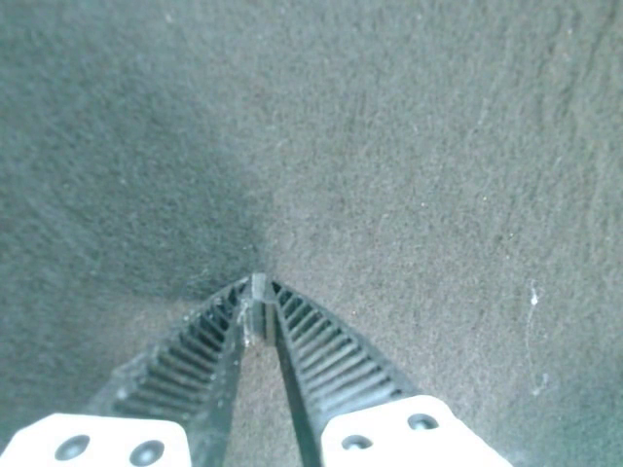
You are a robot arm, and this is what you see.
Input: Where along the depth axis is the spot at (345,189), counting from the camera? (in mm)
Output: 171 mm, roughly.
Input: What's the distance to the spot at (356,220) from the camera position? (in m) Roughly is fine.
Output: Close to 0.17 m.
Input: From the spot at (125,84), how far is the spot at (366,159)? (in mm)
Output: approx 92 mm
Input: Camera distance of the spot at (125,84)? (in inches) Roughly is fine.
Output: Maybe 6 in.
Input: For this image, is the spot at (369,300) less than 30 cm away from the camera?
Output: Yes
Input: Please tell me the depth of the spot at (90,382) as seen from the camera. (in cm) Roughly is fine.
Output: Around 16 cm.
